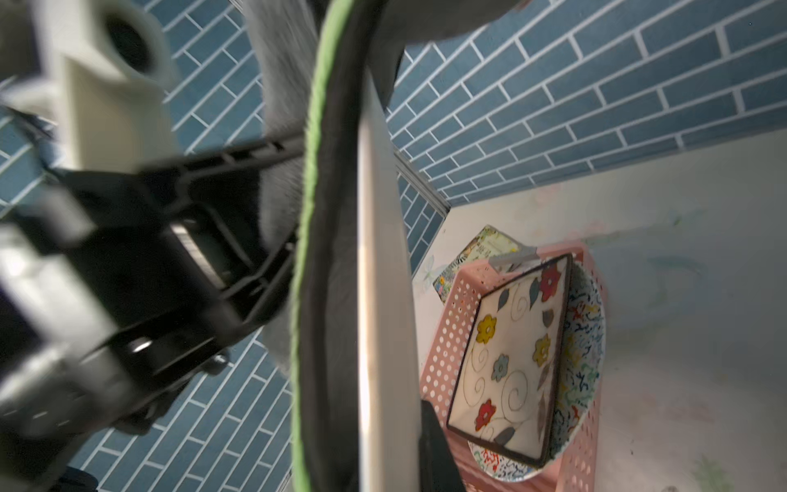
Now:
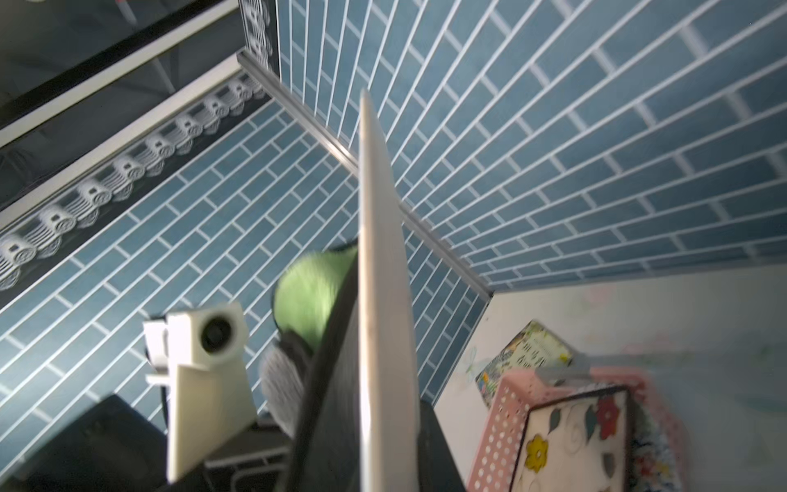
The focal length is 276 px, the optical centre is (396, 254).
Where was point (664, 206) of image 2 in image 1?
[616, 97]
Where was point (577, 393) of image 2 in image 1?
[524, 272]
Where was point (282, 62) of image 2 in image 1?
out of view
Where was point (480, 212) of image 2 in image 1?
[441, 116]
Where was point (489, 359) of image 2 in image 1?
[446, 265]
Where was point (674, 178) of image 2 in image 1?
[627, 64]
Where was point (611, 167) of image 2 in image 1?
[572, 51]
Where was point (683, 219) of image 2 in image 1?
[630, 111]
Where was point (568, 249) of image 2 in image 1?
[523, 153]
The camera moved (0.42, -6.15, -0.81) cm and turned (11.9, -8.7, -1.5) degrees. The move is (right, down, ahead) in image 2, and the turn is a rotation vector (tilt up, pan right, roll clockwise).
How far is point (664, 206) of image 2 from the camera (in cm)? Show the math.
Same point in image 1: (616, 97)
Lens distortion: small, but non-square pixels can throw off triangulation
Depth by eye ≈ 41.0 cm
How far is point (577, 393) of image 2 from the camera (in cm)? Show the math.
Same point in image 1: (524, 272)
Lens distortion: small, but non-square pixels can throw off triangulation
Depth by eye ≈ 36.5 cm
